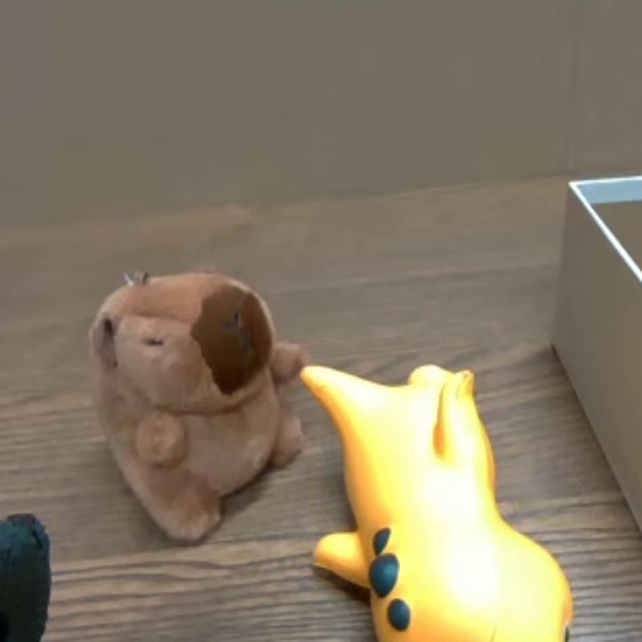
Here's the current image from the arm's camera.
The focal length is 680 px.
Q: Pulling a blind down over this picture from the top, which disappears first: the brown plush toy near (197,394) or the yellow toy near (444,547)?
A: the brown plush toy
Q: False or true: from the camera, it is false that the yellow toy near (444,547) is left of the brown plush toy near (197,394)?
A: true
Q: To touch the brown plush toy near (197,394) and then the yellow toy near (444,547), should the gripper travel to the left or right?
A: right
